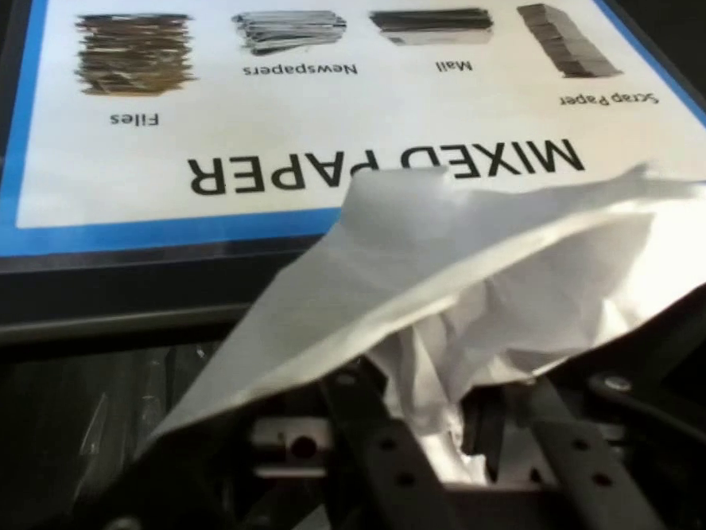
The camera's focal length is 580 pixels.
Input: In this picture, how far from the camera is the point at x=67, y=403?
Output: About 36.0 cm.
Input: Need depth of the point at x=265, y=17 from the camera.
Output: About 26.3 cm.
Input: From where this photo was taken, how far away is the point at x=54, y=245?
Output: About 17.0 cm.
Input: What's the range from the camera to the point at x=224, y=223?
Output: About 18.7 cm.
Input: Is the gap between the camera and the point at x=101, y=126 smaller than 10 cm?
Output: No.
Input: the point at x=538, y=328 vs the point at x=607, y=111, which is further away
Output: The point at x=607, y=111.
